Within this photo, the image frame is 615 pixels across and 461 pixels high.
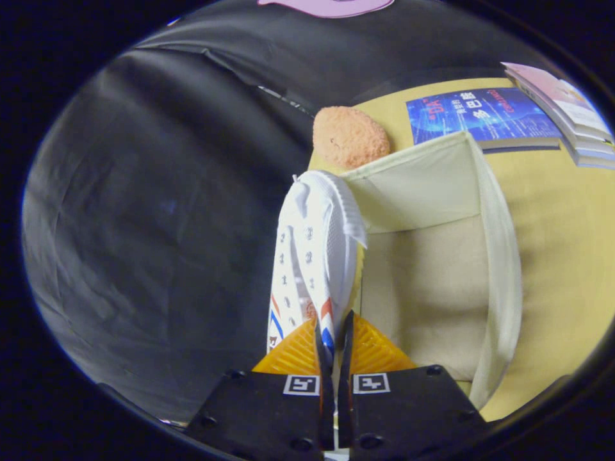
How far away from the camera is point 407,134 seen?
13.80 inches

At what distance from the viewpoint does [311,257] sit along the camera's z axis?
0.133 meters

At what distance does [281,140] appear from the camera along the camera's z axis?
689 millimetres

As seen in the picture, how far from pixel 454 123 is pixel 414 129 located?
7.8cm

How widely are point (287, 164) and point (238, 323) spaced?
0.616 m

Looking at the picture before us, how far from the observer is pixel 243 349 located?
20.59 inches

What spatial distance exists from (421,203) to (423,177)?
5.3 centimetres

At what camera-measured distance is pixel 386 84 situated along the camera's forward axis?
48.8cm

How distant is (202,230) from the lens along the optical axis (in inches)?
19.88

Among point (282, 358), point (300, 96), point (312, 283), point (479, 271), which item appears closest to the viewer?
point (282, 358)

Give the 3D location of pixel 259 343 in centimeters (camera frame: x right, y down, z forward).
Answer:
(-16.3, 40.1, 55.9)

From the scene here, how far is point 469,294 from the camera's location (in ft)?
0.637

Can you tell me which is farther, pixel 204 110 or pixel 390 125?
pixel 204 110

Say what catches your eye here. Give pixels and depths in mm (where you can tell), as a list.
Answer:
- storage box (432, 256): 248 mm
- yellow counter (560, 256)
- toy (350, 136): 330 mm
- blue-covered book (483, 115): 196 mm
- white shoe (313, 256): 131 mm

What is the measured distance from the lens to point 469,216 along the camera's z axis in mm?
211

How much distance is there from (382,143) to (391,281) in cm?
26.4

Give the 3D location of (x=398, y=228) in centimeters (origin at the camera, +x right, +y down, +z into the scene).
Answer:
(12.9, -0.5, 28.0)

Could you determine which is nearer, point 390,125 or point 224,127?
point 390,125
